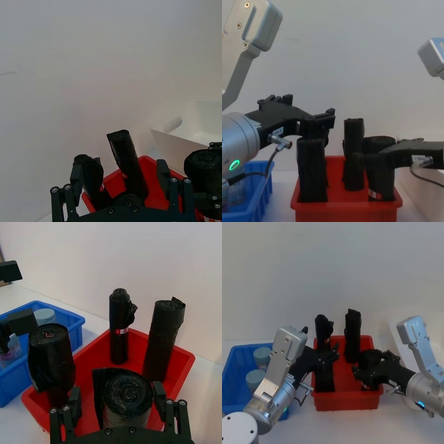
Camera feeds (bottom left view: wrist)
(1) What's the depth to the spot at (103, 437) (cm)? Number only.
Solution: 11.0
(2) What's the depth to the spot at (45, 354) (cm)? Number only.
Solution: 20.4
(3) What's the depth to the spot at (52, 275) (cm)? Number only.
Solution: 60.8
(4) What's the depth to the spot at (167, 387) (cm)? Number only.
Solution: 34.7
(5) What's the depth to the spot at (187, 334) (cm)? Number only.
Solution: 42.5
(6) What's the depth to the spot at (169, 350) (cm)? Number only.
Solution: 31.1
